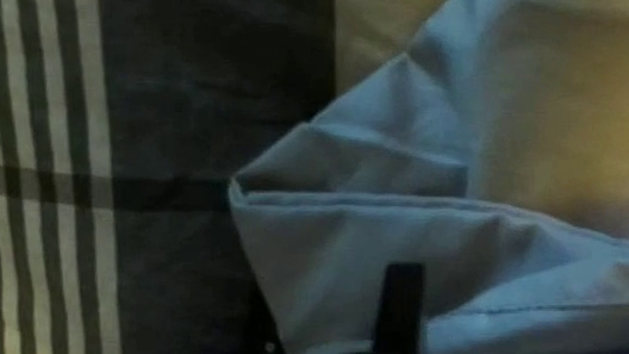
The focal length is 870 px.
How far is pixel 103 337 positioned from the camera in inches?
10.29

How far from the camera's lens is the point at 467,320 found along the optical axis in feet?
0.613

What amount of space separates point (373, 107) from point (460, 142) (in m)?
0.024

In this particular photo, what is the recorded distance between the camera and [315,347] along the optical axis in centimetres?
21.7

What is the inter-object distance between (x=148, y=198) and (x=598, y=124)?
0.402 feet

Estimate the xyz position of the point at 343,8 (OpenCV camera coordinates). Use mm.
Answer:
(8, -43, 225)

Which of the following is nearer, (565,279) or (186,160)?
(565,279)

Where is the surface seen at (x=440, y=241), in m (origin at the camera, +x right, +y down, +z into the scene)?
(0.030, 0.015, 0.203)

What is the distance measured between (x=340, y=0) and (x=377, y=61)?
0.058 feet

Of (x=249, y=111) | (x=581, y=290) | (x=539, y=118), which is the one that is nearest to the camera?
(x=581, y=290)

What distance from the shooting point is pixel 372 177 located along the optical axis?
218 mm

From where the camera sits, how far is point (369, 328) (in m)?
0.209

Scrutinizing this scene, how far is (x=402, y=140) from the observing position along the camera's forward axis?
21.8 centimetres

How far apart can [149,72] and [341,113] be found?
54 millimetres

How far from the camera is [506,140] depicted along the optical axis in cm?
20.7

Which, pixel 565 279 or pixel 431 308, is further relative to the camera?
pixel 431 308

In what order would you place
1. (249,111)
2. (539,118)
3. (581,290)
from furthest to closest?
1. (249,111)
2. (539,118)
3. (581,290)

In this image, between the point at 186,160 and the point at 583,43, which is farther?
the point at 186,160

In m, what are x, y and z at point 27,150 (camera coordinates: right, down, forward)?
(-0.077, -0.007, 0.254)

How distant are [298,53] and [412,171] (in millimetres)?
44

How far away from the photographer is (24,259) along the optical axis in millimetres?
264

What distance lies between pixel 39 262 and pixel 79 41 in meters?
0.065

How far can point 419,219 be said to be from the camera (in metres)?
0.204
